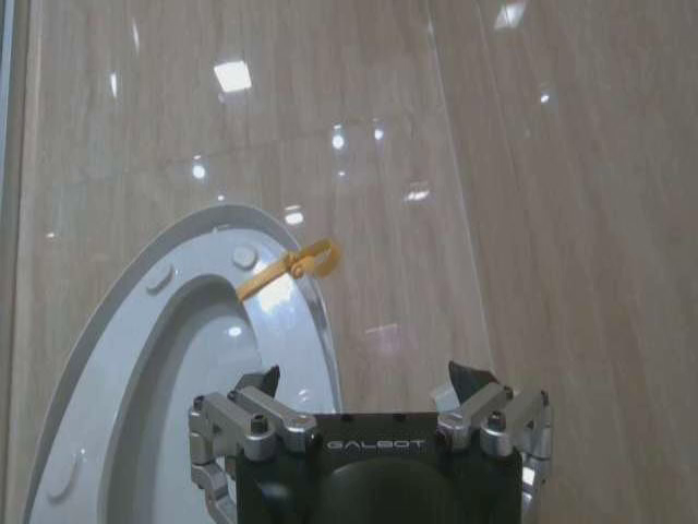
The photo places the surface at (251,293) at a depth of 469 millimeters.
Looking through the camera, the surface at (299,120) is about 828 millimeters away.
From where the picture was taken, the surface at (649,173) is about 275 millimeters away.
From where the picture was taken, the surface at (81,353) is about 489 millimeters away.
